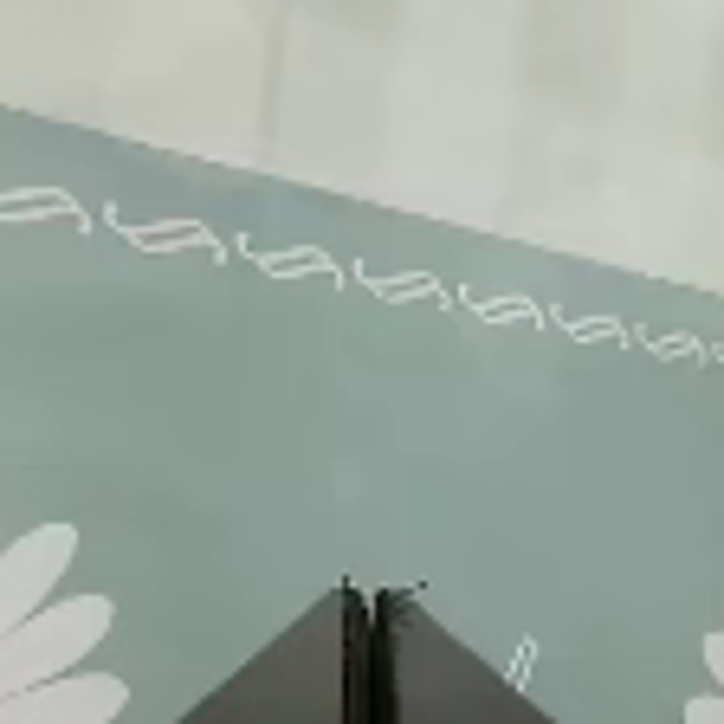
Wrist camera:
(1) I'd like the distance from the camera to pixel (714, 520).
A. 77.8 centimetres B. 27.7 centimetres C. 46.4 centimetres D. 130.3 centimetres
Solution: C.
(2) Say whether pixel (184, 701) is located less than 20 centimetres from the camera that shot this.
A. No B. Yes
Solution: A.
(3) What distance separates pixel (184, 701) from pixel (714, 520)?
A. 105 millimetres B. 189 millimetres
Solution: B.
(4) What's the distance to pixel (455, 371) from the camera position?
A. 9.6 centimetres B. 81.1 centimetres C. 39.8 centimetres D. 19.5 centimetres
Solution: C.
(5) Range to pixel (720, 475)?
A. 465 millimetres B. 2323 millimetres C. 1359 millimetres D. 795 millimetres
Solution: A.
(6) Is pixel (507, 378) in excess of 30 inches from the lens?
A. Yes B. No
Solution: B.
